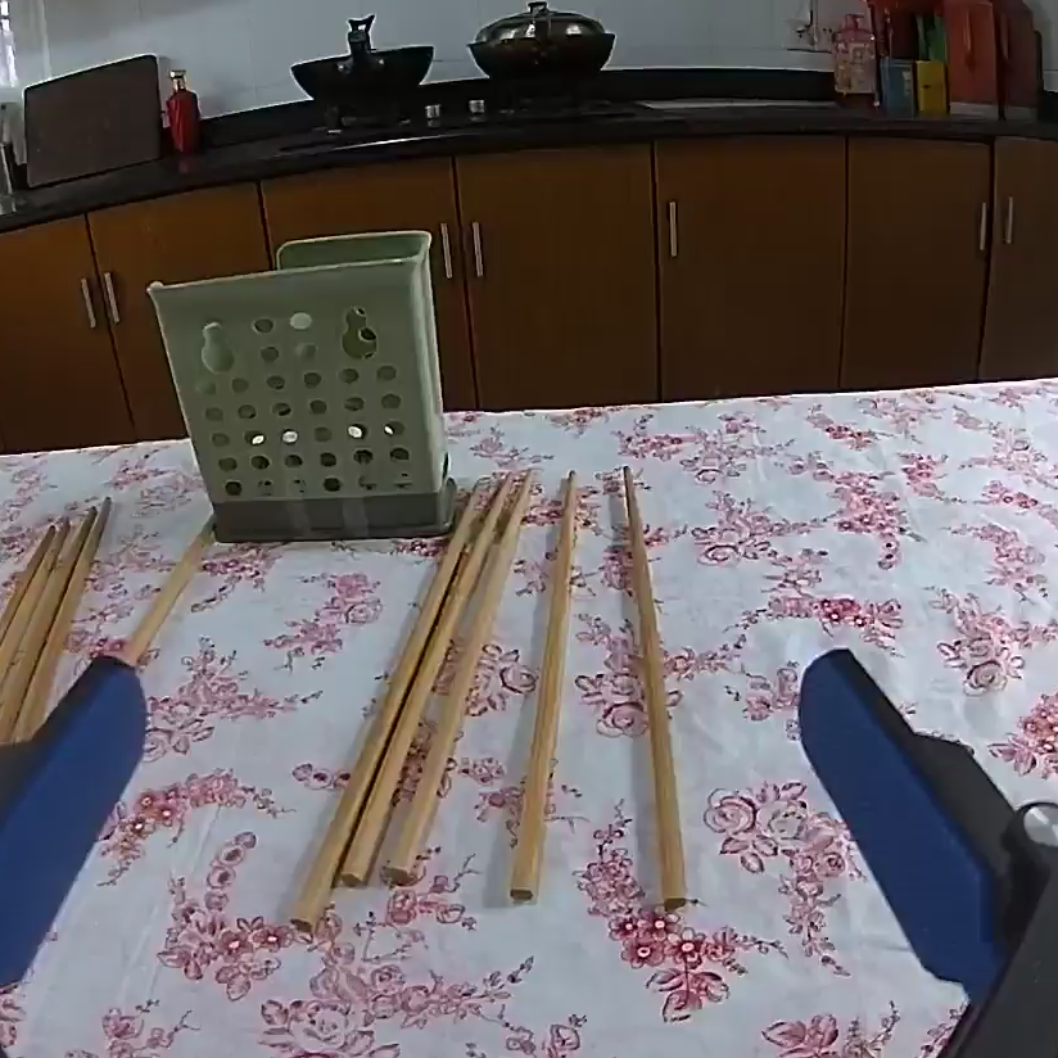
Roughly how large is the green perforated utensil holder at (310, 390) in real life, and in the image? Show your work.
True size ≈ 15.3 cm
Edges: (287, 245), (319, 540)
Apparent size = √((319 − 287)² + (540 − 245)²) = 297 px
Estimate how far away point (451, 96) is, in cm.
165.7
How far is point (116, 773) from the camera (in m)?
0.099
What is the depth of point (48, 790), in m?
0.079
